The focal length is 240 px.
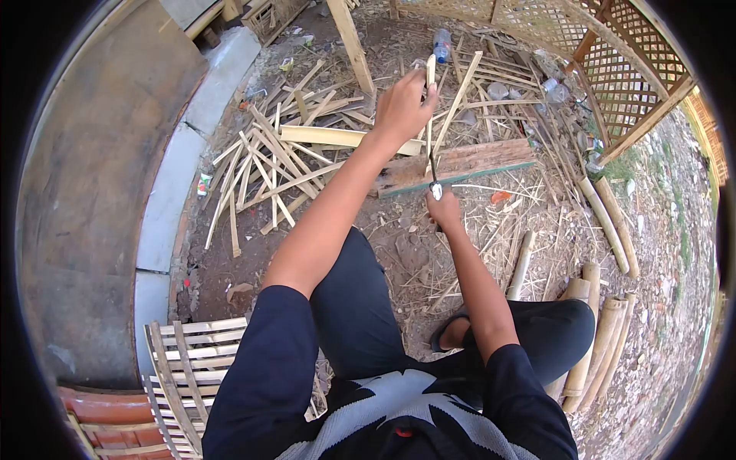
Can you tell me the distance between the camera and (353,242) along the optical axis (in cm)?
35.0

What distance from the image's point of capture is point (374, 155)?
310mm

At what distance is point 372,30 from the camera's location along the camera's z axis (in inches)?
38.36

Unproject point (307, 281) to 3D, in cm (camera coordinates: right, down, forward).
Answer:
(-8.7, 5.7, 29.4)

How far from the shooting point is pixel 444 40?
850mm

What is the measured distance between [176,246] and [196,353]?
49.5cm

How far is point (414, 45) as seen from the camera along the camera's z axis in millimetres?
936

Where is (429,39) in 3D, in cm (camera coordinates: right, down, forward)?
(30.2, -109.6, 93.3)

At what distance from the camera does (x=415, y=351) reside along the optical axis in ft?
2.323

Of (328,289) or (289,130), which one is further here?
(289,130)

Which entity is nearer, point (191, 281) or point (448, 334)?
point (448, 334)

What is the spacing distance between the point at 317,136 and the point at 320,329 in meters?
0.690

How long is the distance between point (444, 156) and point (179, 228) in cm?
111.6

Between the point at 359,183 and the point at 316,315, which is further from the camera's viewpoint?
the point at 316,315

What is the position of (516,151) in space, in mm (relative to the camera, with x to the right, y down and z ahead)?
(549, -331, 749)

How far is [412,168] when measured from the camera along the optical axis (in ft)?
2.539

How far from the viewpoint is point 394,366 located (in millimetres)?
414

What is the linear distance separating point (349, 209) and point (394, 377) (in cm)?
31.1

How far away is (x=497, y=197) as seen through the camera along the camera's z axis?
79.4cm

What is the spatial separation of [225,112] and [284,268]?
41.02 inches

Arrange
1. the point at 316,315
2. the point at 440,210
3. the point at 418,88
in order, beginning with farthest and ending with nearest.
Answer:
the point at 440,210 → the point at 316,315 → the point at 418,88

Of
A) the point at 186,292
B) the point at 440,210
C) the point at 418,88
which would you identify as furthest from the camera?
the point at 186,292

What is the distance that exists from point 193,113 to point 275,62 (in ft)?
1.838
